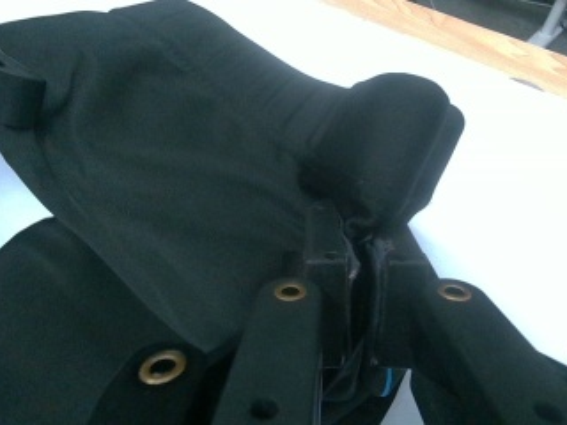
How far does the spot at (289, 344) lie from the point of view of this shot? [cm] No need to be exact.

Close to 6cm.

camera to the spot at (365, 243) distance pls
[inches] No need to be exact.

Estimated at 4in.

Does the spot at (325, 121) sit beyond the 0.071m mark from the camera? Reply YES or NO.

YES.

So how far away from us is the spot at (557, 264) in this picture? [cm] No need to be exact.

It's roughly 19cm from the lens.

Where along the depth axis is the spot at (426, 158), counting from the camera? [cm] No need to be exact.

The camera is 9cm from the spot at (426, 158).

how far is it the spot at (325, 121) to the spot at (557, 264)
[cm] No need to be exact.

16cm

